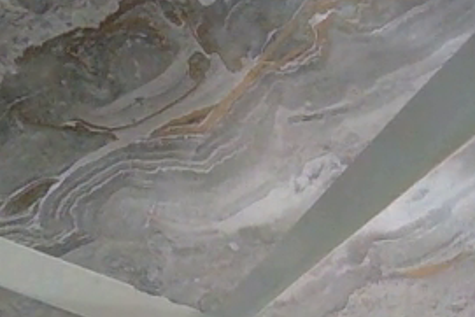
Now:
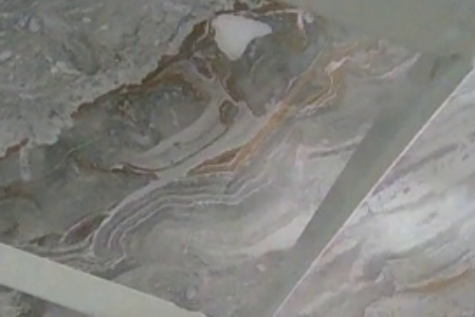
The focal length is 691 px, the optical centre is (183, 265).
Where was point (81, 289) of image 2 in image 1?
[23, 267]
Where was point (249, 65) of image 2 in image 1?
[224, 12]
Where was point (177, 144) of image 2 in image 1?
[140, 100]
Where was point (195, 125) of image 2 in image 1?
[161, 78]
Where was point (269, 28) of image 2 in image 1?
out of view
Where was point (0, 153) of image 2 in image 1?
out of view
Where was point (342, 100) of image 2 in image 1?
[327, 58]
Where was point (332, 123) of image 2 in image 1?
[315, 83]
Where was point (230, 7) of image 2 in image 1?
out of view
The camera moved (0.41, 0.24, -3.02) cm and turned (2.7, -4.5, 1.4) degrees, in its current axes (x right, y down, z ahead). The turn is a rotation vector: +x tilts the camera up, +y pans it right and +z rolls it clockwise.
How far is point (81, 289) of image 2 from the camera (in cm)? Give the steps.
Same point in image 1: (23, 267)
Lens distortion: small
Corrected for the turn = (23, 267) rotated by (-2.7, 4.5, -1.4) degrees = (80, 303)
Disparity in y = 303 − 289 = 14 px
Pixels from centre = 303 − 265 = 38 px
Depth = (focal length × move down − pixels from centre × move ahead) ÷ disparity = (691 × 0.24 − 38 × (-3.02)) ÷ 14 = (165.84 − (-114.76)) ÷ 14 = 280.6 ÷ 14 = 20.0 cm
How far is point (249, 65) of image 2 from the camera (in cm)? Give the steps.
Same point in image 1: (224, 12)
Lens distortion: small
Corrected for the turn = (224, 12) rotated by (-2.7, 4.5, -1.4) degrees = (272, 45)
Disparity in x = 272 − 249 = 23 px
Pixels from centre = 272 − 183 = 89 px
Depth = (focal length × move right − pixels from centre × move ahead) ÷ disparity = (691 × 0.41 − 89 × (-3.02)) ÷ 23 = (283.31 − (-268.78)) ÷ 23 = 552.09 ÷ 23 = 24.0 cm
